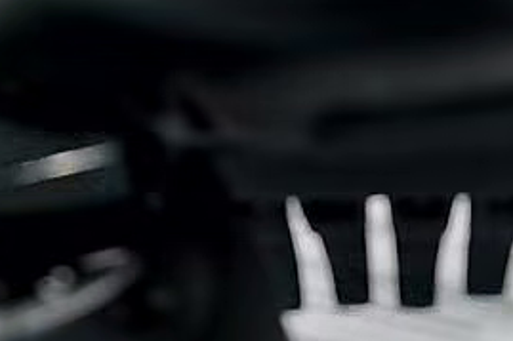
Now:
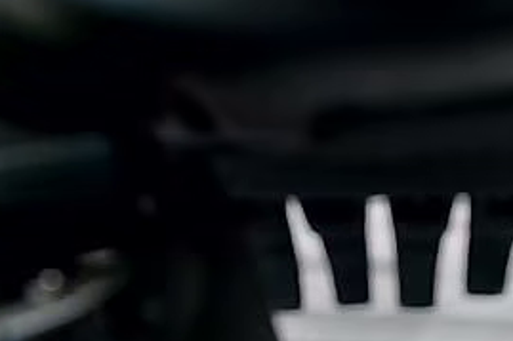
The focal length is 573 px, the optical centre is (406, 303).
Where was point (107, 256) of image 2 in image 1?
on the gripper
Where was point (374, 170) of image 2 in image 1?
on the gripper
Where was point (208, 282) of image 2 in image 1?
on the gripper
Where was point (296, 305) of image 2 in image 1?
on the gripper
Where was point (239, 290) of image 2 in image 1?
on the gripper
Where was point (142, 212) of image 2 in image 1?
on the gripper
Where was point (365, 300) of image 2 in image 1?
on the gripper
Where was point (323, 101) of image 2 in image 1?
on the gripper
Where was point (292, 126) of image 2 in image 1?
on the gripper
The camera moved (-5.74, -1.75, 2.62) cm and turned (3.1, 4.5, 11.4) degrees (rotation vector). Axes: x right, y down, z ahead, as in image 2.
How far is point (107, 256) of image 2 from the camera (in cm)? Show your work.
Same point in image 1: it moves with the camera, so can't triangulate
Depth: about 6.4 cm
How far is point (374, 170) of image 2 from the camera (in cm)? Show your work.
Same point in image 1: it moves with the camera, so can't triangulate
Depth: about 7.2 cm
